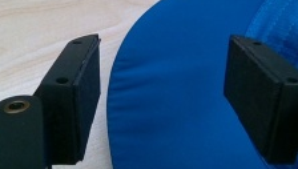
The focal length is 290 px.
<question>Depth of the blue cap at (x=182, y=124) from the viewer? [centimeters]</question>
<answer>Approx. 14.8 cm</answer>
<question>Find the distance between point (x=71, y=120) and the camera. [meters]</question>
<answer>Approx. 0.078 m</answer>
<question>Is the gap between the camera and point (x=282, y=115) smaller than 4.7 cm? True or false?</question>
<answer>False</answer>
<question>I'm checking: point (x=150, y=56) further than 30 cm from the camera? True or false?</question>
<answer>False</answer>
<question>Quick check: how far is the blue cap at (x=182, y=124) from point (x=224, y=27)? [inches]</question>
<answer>Approx. 2.2 in</answer>
